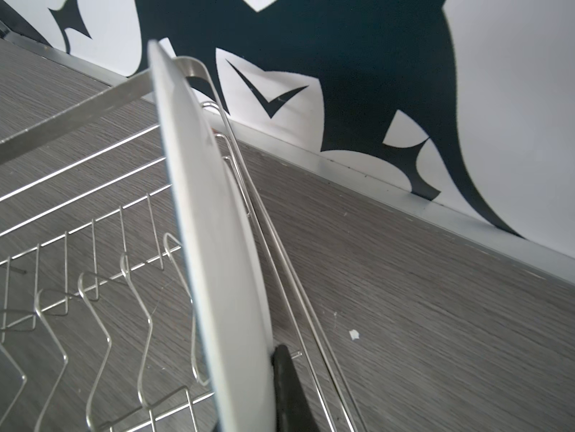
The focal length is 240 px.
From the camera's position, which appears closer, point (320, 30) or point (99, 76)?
point (320, 30)

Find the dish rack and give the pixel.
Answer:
(47,298)

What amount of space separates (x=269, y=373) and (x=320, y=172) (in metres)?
0.22

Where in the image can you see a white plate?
(212, 224)

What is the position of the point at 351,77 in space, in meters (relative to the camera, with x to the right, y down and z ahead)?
(0.047, -0.097, 0.188)

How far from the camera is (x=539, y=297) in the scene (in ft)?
0.67

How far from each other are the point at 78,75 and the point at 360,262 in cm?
44.0

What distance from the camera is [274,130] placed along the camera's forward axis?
0.28m

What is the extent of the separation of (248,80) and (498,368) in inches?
11.93

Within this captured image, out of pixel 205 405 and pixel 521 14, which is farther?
pixel 205 405

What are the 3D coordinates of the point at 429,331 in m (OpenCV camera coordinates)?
(0.110, 0.084, 0.200)

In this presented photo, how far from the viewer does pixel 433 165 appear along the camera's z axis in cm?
21.8

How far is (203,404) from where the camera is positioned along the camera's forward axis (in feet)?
0.62

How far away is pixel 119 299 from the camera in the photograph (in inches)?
8.60

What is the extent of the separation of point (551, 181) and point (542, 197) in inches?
0.71

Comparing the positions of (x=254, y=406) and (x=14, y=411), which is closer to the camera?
(x=254, y=406)

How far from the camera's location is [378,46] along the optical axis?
162 millimetres

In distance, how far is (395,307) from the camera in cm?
20.6

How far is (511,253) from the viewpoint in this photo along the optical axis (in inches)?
9.08
